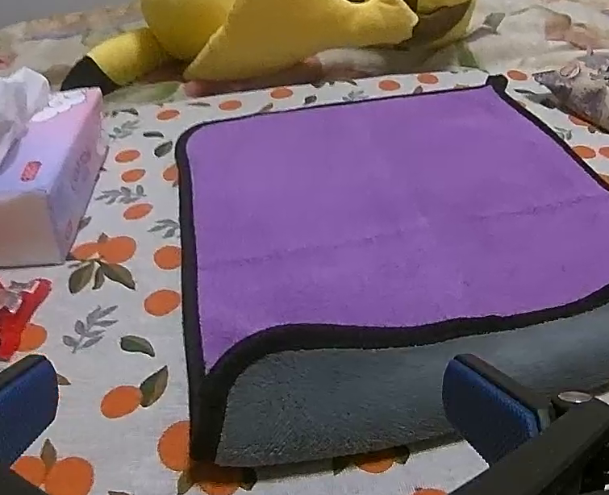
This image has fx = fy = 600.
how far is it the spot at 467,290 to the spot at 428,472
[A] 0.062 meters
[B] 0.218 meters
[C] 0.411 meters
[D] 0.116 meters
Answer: D
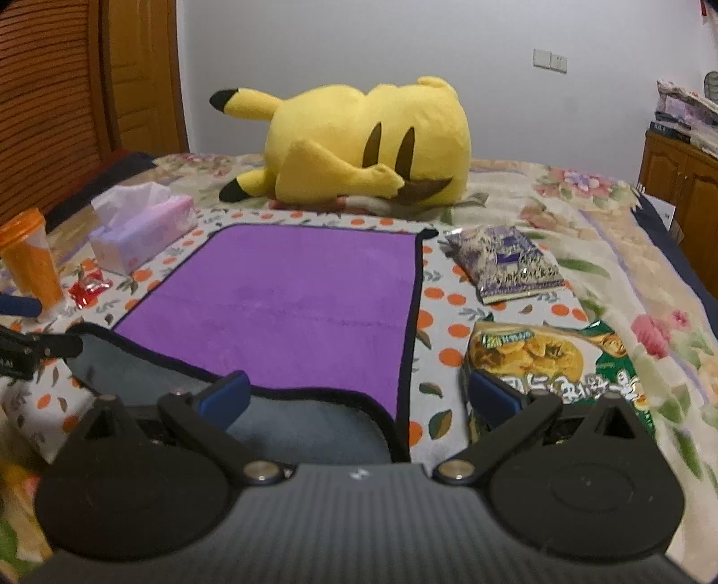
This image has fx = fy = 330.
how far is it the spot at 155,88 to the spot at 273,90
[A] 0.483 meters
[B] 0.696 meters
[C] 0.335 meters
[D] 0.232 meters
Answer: B
